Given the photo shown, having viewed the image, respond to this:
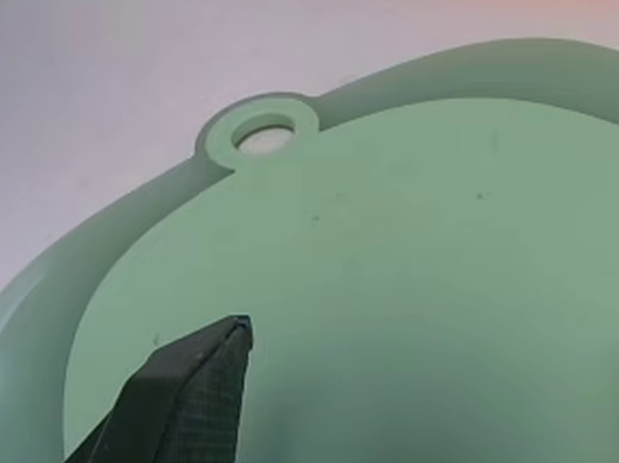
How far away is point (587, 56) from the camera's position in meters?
0.254

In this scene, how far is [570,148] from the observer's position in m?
0.220

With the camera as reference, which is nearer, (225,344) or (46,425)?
(225,344)

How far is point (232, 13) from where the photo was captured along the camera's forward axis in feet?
1.083

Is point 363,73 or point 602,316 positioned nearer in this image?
point 602,316

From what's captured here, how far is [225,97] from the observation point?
0.287 m

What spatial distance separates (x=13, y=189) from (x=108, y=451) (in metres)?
0.196

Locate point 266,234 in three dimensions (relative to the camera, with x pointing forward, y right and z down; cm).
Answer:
(22.1, -1.0, 0.1)

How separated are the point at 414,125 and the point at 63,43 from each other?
164mm

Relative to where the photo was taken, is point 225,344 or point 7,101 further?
point 7,101

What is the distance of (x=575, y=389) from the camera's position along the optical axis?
0.164m

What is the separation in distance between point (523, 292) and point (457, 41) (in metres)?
0.120

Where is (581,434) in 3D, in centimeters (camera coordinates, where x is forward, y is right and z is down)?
(15.6, 5.3, 3.9)

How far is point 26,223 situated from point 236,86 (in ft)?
0.263

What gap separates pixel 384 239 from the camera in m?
0.211

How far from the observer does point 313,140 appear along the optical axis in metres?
0.248

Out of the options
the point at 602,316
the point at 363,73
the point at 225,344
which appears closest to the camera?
the point at 225,344

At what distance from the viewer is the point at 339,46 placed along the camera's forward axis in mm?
295

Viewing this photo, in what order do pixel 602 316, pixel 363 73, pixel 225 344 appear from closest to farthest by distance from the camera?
pixel 225 344
pixel 602 316
pixel 363 73

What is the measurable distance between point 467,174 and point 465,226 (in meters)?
0.020

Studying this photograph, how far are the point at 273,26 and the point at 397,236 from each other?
0.133 meters

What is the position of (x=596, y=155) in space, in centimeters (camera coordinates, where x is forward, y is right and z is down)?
(21.5, 7.5, -2.0)

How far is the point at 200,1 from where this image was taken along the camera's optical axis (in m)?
0.344
